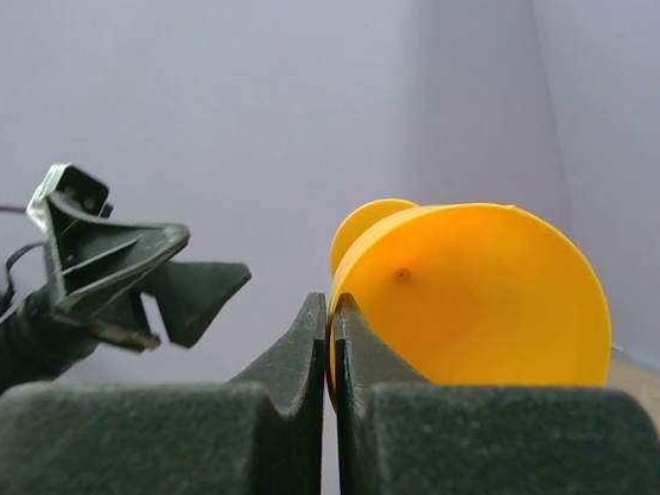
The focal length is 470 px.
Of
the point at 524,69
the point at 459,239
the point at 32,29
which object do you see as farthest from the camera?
the point at 524,69

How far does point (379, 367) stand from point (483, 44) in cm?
79.7

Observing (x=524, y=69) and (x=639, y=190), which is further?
(x=524, y=69)

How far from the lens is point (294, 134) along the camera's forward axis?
70.4 centimetres

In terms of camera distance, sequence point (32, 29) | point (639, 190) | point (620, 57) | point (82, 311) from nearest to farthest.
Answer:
1. point (82, 311)
2. point (32, 29)
3. point (620, 57)
4. point (639, 190)

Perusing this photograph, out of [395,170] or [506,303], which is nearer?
[506,303]

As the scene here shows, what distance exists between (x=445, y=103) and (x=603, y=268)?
430 millimetres

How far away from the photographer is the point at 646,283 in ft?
2.542

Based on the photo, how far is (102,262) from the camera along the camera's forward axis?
0.914 feet

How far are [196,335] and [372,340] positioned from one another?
25.4 cm

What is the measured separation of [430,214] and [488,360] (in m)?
0.060

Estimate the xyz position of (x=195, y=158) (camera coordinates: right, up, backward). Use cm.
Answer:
(-19.5, 12.8, -67.6)

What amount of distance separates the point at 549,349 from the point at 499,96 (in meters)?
0.717

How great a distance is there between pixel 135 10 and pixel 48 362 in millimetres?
507

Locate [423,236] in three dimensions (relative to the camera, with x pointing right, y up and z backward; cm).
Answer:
(3.4, 0.4, -16.9)

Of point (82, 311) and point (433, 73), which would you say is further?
point (433, 73)

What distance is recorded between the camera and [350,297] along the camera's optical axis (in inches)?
5.44

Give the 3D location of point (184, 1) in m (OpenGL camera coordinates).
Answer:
(-0.199, 0.337, -0.639)

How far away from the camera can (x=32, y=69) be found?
2.000 feet

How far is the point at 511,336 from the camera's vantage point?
0.169 m

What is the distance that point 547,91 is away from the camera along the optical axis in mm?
806

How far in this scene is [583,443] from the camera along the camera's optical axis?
3.2 cm

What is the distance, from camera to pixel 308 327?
0.111 metres
